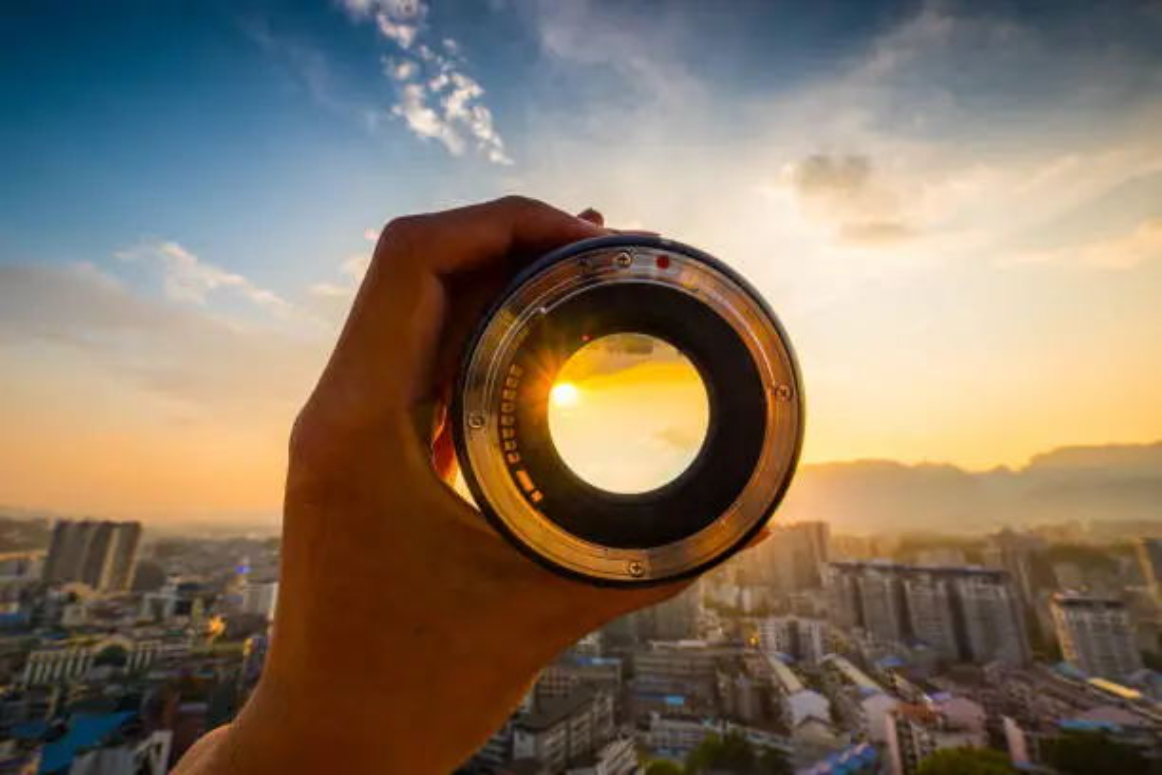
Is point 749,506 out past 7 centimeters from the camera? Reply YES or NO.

YES

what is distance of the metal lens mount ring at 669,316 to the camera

Approx. 12.6 centimeters

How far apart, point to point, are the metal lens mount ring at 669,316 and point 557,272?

Approx. 2.2 centimeters

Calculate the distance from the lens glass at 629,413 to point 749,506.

Approx. 2.9 centimeters

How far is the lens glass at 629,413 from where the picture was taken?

Approx. 13.3 centimeters

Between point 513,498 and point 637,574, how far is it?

Approx. 2.6 centimeters

